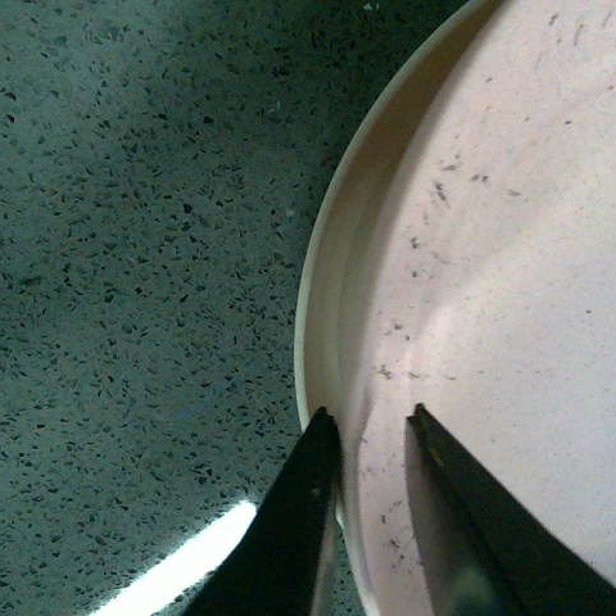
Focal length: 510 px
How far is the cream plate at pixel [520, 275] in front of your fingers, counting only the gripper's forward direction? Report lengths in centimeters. Around 3.8 cm
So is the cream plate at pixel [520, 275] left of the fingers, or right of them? Right
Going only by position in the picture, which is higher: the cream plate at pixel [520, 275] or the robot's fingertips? The cream plate at pixel [520, 275]
